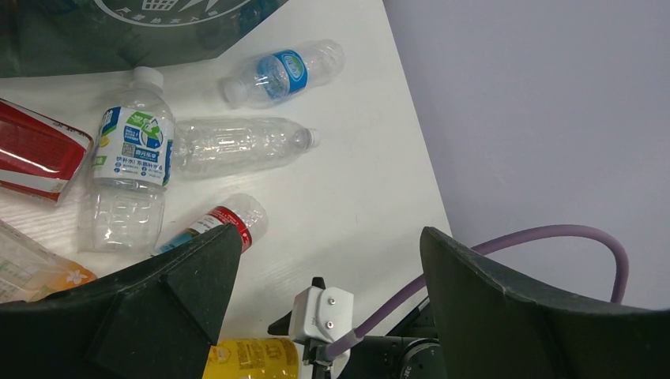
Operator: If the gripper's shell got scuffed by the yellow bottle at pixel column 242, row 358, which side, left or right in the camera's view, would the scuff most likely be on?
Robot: Left
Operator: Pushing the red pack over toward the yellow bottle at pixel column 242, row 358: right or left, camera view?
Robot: Right
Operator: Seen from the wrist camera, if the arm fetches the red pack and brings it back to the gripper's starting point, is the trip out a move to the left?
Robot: Yes
